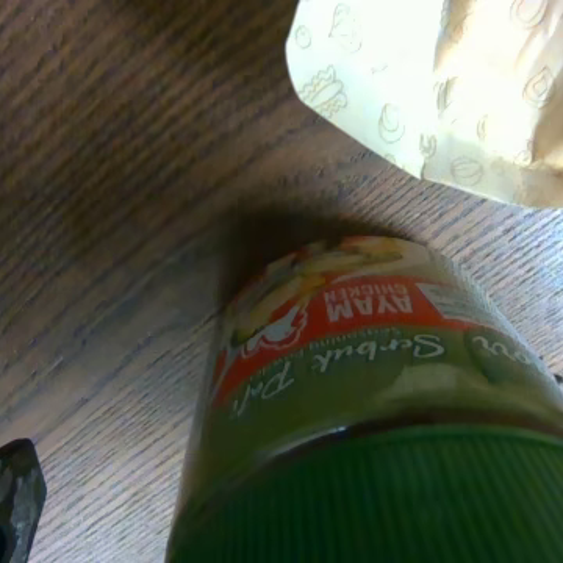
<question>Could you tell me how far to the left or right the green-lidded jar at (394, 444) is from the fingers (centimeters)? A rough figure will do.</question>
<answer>Right by 1 centimeter</answer>
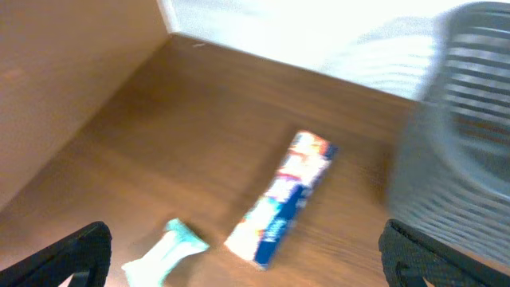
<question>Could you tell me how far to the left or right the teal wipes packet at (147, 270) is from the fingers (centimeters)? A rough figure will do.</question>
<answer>Left by 17 centimeters</answer>
